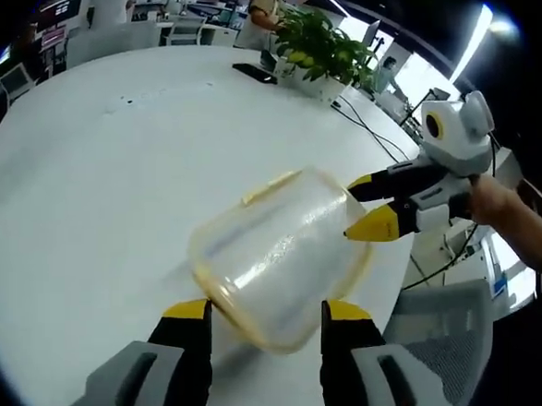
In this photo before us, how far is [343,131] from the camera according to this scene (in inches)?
21.10

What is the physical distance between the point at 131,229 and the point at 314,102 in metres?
0.640

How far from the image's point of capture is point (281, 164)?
1.025 feet

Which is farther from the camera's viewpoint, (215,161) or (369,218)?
(215,161)

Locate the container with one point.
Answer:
(277,261)

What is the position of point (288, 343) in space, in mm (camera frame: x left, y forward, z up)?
(-13, 118, -104)

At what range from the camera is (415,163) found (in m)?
0.173

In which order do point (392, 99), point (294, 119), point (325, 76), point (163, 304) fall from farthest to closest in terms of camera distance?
point (392, 99) > point (325, 76) > point (294, 119) > point (163, 304)

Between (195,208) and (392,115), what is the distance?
325.5cm

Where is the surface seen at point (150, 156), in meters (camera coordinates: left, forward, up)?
(0.162, 0.222, 0.065)

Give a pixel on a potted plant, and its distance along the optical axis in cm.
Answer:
(324, 53), 47.0 cm

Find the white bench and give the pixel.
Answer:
[87, 196]

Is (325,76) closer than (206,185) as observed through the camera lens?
No

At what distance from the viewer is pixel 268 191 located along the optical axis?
0.178m

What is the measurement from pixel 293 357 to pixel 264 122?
1.295ft

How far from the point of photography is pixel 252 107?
40.0 centimetres

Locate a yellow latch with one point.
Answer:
[269, 187]

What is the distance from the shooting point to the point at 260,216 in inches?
6.40

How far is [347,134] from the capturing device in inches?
21.15

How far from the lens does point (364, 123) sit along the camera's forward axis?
72.7 centimetres
